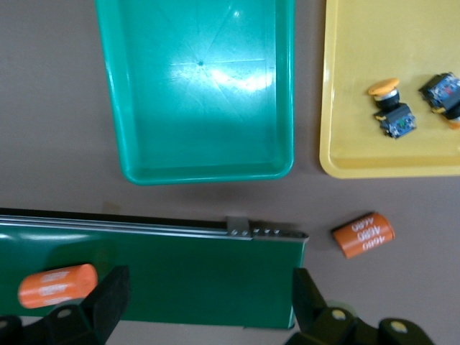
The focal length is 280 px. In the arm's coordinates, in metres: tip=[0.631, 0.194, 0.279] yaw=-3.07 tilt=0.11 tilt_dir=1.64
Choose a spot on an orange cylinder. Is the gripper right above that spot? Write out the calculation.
Orange cylinder: pixel (50, 287)
Where the gripper would land: (222, 176)
Error right in the picture ≈ -0.234 m
Error up in the picture ≈ -0.138 m
Picture right, in the arm's axes = (cos(yaw), sin(yaw)) = (cos(-3.07), sin(-3.07)) = (-0.997, -0.072)
Picture up, in the arm's axes = (-sin(yaw), cos(yaw)) = (0.072, -0.997)
Move = error right × picture right + error up × picture up = -0.234 × (-0.997, -0.072) + (-0.138) × (0.072, -0.997) = (0.223, 0.154) m
Target = tip + move = (0.631, 0.194) + (0.223, 0.154) = (0.854, 0.348) m
Length of the move = √(0.223² + 0.154²) = 0.271 m
Lined up (within 0.02 m)? 0.271 ≥ 0.02, so no
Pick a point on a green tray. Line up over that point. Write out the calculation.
Green tray: pixel (200, 73)
Where the gripper would land: (222, 176)
Error right in the picture ≈ -0.030 m
Error up in the picture ≈ 0.145 m
Picture right, in the arm's axes = (cos(yaw), sin(yaw)) = (cos(-3.07), sin(-3.07)) = (-0.997, -0.072)
Picture up, in the arm's axes = (-sin(yaw), cos(yaw)) = (0.072, -0.997)
Move = error right × picture right + error up × picture up = -0.030 × (-0.997, -0.072) + 0.145 × (0.072, -0.997) = (0.040, -0.142) m
Target = tip + move = (0.631, 0.194) + (0.040, -0.142) = (0.671, 0.052) m
Length of the move = √(0.040² + (-0.142)²) = 0.148 m
Lined up before the move (within 0.02 m)? 0.148 ≥ 0.02, so no
